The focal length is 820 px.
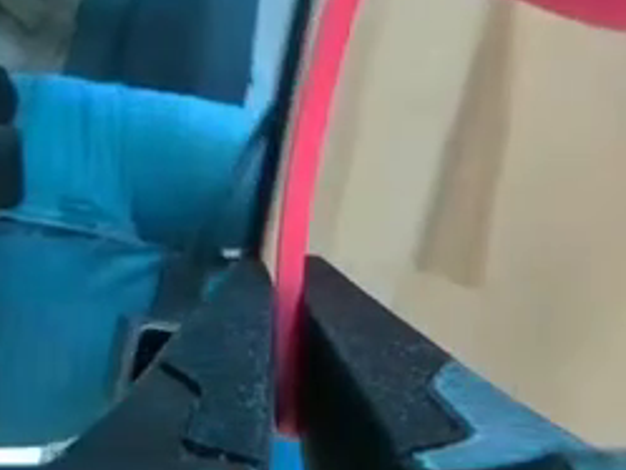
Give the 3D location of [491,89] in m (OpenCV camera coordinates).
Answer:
(0.056, -0.047, 0.267)

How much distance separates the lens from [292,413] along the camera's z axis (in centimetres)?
9.4

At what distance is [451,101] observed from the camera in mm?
282

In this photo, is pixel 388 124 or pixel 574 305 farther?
pixel 388 124

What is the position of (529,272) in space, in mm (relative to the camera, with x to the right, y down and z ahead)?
(60, 10, 245)

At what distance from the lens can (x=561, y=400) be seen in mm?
231

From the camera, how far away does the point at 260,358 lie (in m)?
0.078

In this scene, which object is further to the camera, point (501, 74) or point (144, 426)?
point (501, 74)

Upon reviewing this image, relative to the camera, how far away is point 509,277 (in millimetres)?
251

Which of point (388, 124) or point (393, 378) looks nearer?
point (393, 378)

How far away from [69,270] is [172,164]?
139 mm

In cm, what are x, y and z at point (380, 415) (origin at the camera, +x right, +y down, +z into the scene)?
(0.5, 1.4, 6.9)

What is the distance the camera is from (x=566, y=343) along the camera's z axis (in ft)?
0.760

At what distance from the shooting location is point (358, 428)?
0.240 ft

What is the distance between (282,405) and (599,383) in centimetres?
14.9

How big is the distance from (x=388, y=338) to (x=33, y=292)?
2.326 feet

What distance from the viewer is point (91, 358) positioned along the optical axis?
0.780 metres

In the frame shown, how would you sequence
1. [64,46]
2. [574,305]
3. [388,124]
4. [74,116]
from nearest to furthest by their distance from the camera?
[574,305] < [388,124] < [74,116] < [64,46]

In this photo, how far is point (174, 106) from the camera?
79.2 centimetres

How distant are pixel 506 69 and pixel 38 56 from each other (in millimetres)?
1272

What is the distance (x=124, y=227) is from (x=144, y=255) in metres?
0.040

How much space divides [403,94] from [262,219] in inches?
4.09

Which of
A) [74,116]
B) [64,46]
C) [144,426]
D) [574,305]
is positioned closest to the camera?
[144,426]
